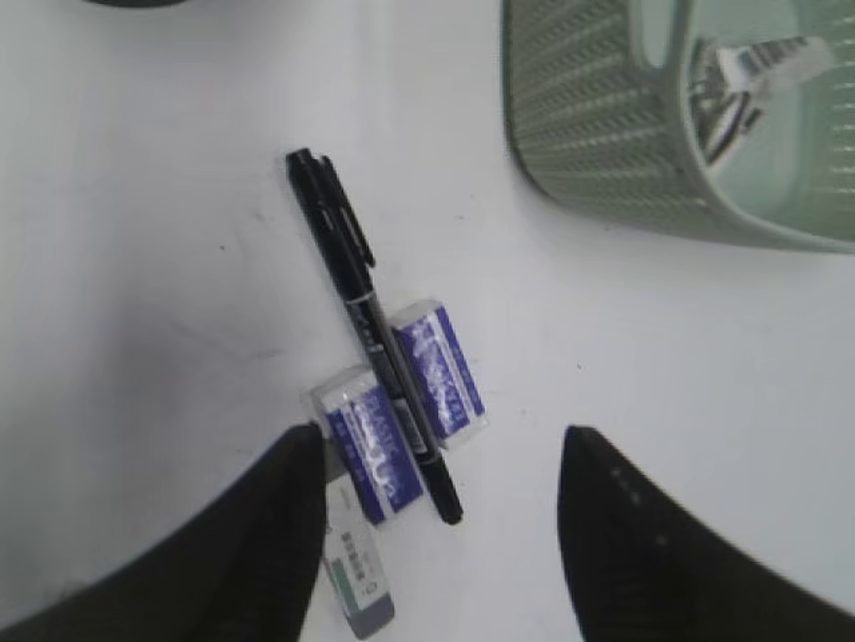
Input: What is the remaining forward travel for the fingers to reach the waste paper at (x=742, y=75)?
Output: Approximately 19.4 cm.
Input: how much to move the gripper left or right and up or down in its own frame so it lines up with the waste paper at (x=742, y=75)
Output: Right 12.8 cm / up 6.2 cm.
